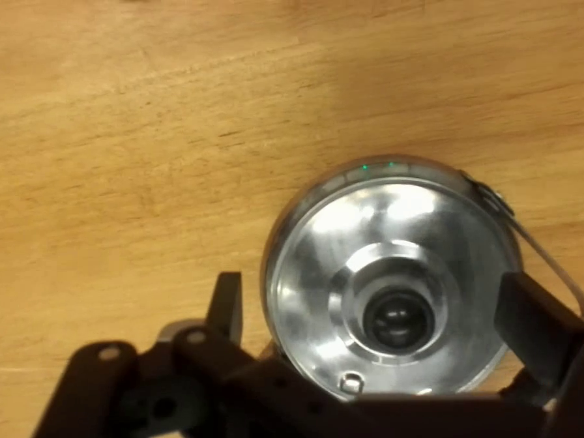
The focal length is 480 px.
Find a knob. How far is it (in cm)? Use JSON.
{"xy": [397, 319], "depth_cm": 16.8}
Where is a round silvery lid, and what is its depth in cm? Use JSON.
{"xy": [319, 261], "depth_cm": 17.9}
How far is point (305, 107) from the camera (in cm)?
25.1
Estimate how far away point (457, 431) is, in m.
0.09
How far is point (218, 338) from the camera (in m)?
0.11
